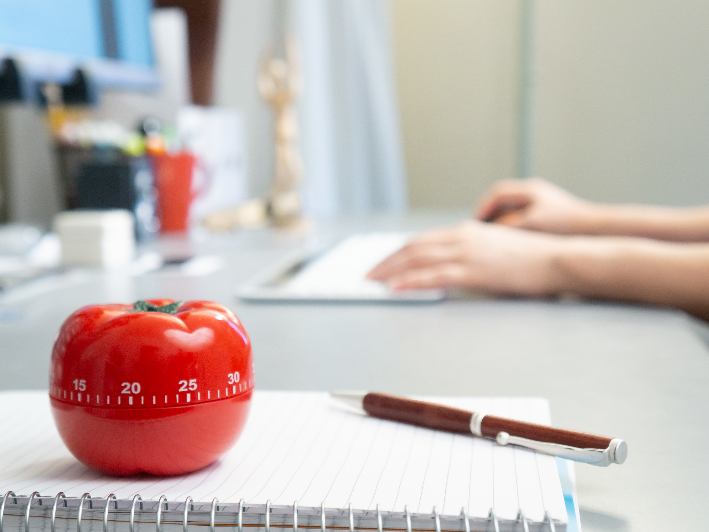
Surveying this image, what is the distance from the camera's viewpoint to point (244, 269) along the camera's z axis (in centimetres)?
88

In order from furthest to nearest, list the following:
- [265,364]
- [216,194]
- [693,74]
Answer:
[693,74] > [216,194] > [265,364]

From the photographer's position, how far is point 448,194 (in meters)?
2.84

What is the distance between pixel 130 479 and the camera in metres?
0.29

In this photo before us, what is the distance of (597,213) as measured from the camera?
1.02 m

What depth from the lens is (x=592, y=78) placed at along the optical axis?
8.73 feet

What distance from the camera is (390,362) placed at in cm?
50

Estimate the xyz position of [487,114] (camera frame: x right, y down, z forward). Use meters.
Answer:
(0.50, -0.57, 2.76)

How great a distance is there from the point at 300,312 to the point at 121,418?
38 cm

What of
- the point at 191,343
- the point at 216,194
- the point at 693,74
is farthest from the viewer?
the point at 693,74

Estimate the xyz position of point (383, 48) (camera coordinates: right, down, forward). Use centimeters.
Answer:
(9, -70, 238)

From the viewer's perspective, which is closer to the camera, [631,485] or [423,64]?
[631,485]

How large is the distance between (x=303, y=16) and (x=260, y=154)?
17.8 inches

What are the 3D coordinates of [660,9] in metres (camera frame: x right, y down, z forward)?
(1.07, -0.90, 2.56)

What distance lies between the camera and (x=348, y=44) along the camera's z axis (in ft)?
7.40

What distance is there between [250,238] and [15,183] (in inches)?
19.2

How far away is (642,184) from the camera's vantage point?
2.65 metres

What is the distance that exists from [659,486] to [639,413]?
0.10 metres

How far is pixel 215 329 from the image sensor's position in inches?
12.0

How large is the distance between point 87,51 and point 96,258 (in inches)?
14.9

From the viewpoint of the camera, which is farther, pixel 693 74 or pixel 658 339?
pixel 693 74

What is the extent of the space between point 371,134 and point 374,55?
0.25m

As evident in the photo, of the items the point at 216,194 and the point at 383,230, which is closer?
the point at 383,230
